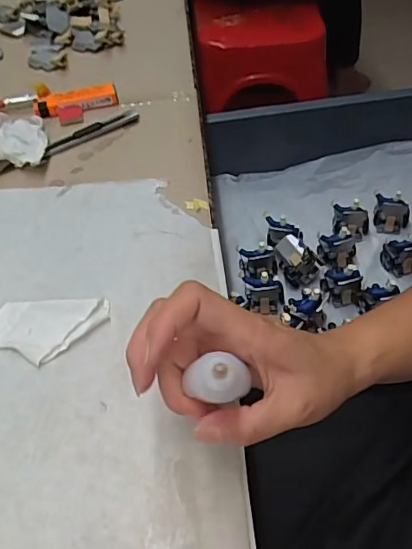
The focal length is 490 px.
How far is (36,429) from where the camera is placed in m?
0.29

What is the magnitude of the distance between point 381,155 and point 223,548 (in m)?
0.66

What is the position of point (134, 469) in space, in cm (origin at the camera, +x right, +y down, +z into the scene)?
(-4.0, 11.0, 27.3)

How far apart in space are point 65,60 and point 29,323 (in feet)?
1.11

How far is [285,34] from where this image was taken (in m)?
1.06

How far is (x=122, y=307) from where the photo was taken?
348 mm

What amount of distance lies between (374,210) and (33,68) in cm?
47.5

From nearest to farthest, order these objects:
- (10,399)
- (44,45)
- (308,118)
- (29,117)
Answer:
1. (10,399)
2. (29,117)
3. (44,45)
4. (308,118)

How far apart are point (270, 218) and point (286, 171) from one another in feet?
0.41

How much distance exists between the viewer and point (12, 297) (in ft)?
1.21

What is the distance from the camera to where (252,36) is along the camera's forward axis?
103.6cm

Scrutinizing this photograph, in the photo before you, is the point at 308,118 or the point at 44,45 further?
the point at 308,118

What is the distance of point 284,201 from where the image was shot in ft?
2.40

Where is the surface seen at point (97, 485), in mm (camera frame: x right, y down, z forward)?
(-60, 117, 269)

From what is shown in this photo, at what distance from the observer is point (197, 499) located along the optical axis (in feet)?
0.85

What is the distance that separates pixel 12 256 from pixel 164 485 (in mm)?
215

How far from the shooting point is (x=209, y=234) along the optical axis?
383 mm

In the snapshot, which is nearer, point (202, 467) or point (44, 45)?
point (202, 467)

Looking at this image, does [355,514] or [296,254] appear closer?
[355,514]

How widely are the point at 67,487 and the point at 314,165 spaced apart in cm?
60.9

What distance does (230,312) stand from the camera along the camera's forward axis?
9.09 inches

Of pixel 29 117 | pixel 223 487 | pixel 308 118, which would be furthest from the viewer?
pixel 308 118

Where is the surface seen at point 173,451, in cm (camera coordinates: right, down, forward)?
(-1.9, 10.2, 27.8)
